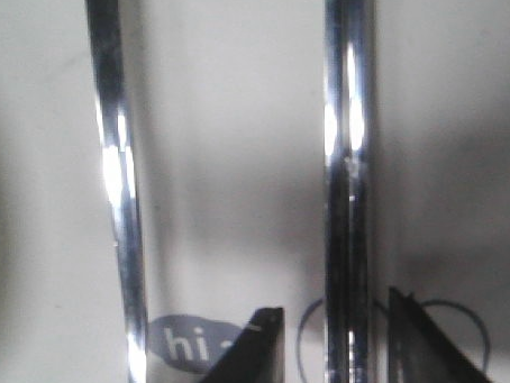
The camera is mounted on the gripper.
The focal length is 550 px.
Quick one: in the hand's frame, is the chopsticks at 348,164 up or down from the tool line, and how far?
Up 3.5 cm
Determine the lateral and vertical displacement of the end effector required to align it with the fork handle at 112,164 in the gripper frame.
Left 5.3 cm; up 3.2 cm
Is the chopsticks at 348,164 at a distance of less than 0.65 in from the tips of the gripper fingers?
No
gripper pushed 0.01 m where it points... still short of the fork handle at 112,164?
Yes
